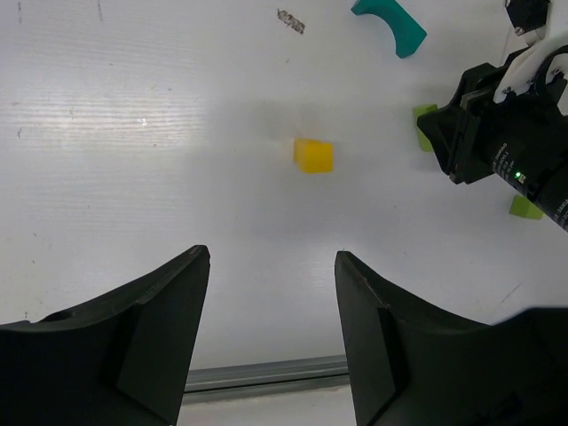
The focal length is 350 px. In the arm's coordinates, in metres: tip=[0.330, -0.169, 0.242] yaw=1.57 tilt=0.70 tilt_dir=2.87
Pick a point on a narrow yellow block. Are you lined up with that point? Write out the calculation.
Narrow yellow block: pixel (312, 154)
Going straight down, the gripper lands at: (231, 187)
Gap right in the picture ≈ 0.065 m
Gap up in the picture ≈ 0.036 m
Picture right, in the arm's axes = (cos(yaw), sin(yaw)) = (cos(1.57), sin(1.57)) = (0.001, 1.000)
Picture up, in the arm's axes = (-sin(yaw), cos(yaw)) = (-1.000, 0.001)
Move = gap right · picture right + gap up · picture up = 0.065 · (0.001, 1.000) + 0.036 · (-1.000, 0.001) = (-0.036, 0.065) m
Target = tip + move = (0.330, -0.169) + (-0.036, 0.065) = (0.294, -0.104) m
Distance to move = √((-0.036)² + 0.065²) = 0.074 m
Lined up (within 0.02 m)? 0.074 ≥ 0.02, so no
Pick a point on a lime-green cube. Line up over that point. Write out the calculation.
Lime-green cube: pixel (521, 208)
Going straight down, the gripper lands at: (231, 187)
Gap right in the picture ≈ 0.355 m
Gap up in the picture ≈ -0.032 m
Picture right, in the arm's axes = (cos(yaw), sin(yaw)) = (cos(1.57), sin(1.57)) = (0.001, 1.000)
Picture up, in the arm's axes = (-sin(yaw), cos(yaw)) = (-1.000, 0.001)
Move = gap right · picture right + gap up · picture up = 0.355 · (0.001, 1.000) + (-0.032) · (-1.000, 0.001) = (0.032, 0.355) m
Target = tip + move = (0.330, -0.169) + (0.032, 0.355) = (0.362, 0.186) m
Distance to move = √(0.032² + 0.355²) = 0.356 m
Lined up already (within 0.02 m)? 0.356 ≥ 0.02, so no
